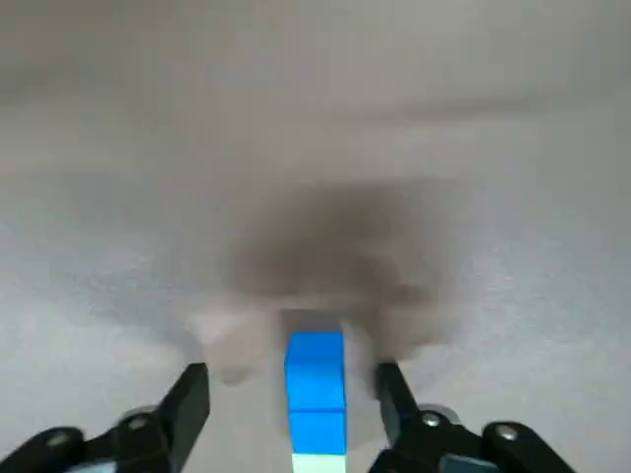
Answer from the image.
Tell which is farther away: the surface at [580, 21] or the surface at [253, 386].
The surface at [253, 386] is farther.
